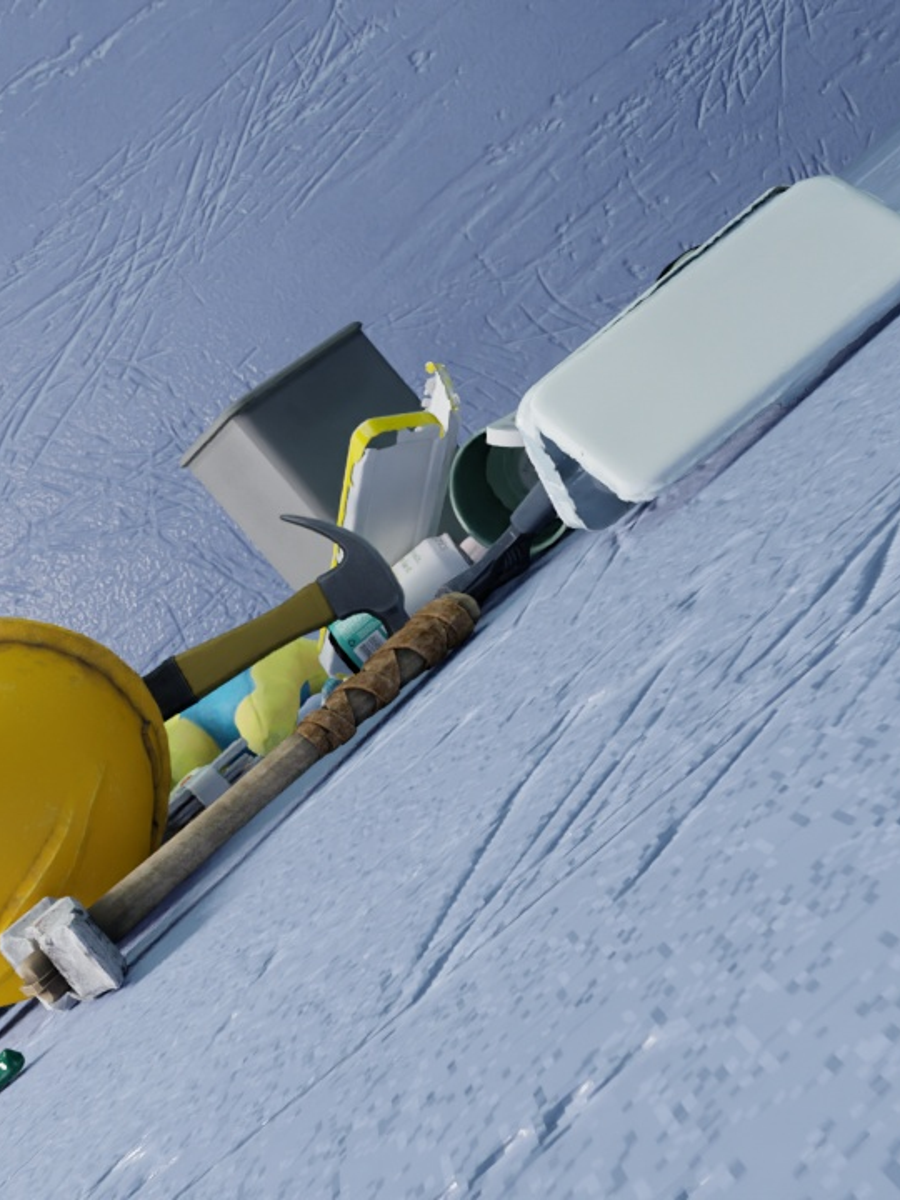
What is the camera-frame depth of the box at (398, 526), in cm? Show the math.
Opposite edges: (437, 364), (328, 674)
True size parallel to the image plane ≈ 21.6 cm
Size in pixels = √((437 − 328)² + (674 − 364)²) = 329 px
Focal length ≈ 1530 px
Distance = focal length × true size ÷ size in pixels = 1530 × 21.6 ÷ 329 = 100.4 cm
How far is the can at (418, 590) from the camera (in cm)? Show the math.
Opposite edges: (321, 665), (456, 543)
True size parallel to the image plane ≈ 11.6 cm
Size in pixels = √((456 − 321)² + (665 − 543)²) = 182 px
Distance = focal length × true size ÷ size in pixels = 1530 × 11.6 ÷ 182 = 97.5 cm
